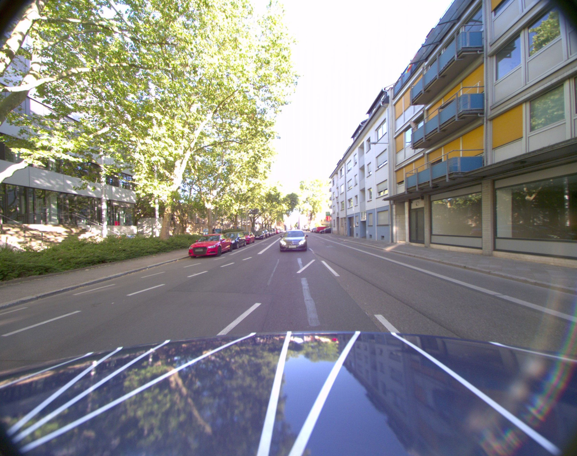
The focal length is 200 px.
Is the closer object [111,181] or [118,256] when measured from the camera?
[118,256]

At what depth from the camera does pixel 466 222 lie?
41.9ft

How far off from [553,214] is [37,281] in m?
25.9

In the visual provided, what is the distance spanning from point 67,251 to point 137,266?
8.77 ft

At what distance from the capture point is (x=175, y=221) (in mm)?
41445

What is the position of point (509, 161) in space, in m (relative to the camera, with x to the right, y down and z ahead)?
(8.90, -2.80, 8.20)

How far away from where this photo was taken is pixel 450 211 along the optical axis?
502 inches

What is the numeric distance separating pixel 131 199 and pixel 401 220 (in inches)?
1272

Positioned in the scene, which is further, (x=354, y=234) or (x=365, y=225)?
(x=354, y=234)

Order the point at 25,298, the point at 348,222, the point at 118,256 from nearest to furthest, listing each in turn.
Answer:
the point at 25,298 → the point at 118,256 → the point at 348,222

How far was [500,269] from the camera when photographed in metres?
7.26

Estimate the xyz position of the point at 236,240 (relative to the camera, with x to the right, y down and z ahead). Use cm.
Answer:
(-450, 85, 1715)

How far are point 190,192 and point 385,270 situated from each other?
3604 centimetres

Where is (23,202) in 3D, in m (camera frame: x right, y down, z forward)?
(-22.30, -2.29, 16.97)

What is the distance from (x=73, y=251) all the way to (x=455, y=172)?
17535 mm

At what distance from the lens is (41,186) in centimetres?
1742

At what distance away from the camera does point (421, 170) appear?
13.6m

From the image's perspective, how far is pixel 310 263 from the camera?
31.0 feet

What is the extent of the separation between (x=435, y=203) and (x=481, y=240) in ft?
13.1

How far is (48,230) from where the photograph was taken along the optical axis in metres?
14.2

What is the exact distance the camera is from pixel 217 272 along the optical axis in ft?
27.2

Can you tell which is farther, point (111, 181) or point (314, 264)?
point (111, 181)

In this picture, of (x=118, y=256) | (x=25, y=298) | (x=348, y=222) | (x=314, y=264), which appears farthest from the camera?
(x=348, y=222)
